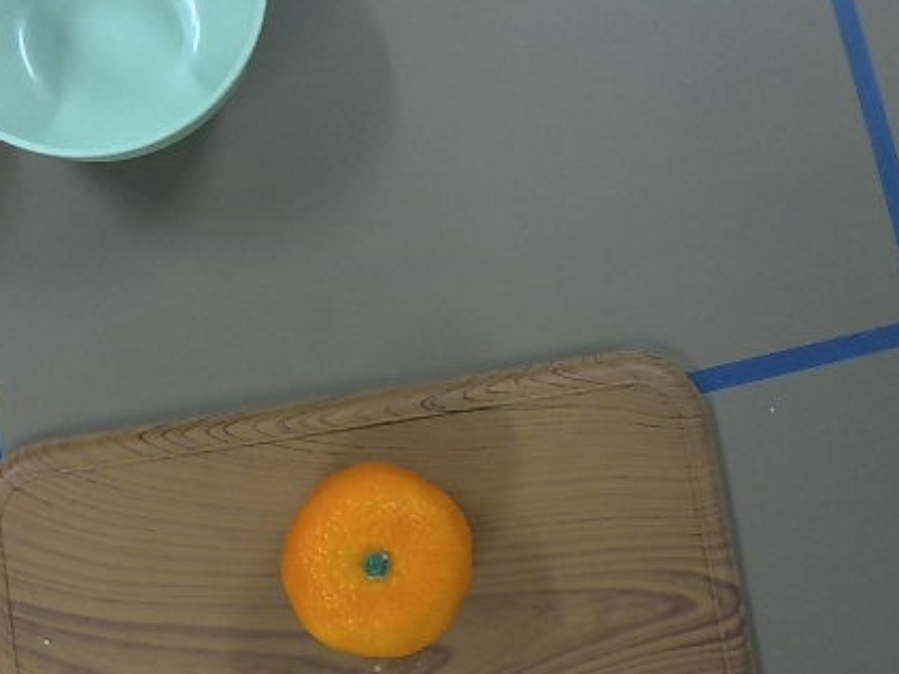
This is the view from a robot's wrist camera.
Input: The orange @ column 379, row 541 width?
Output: About 6.7 centimetres, judging by the image.
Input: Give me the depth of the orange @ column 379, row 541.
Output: Roughly 34.7 centimetres.
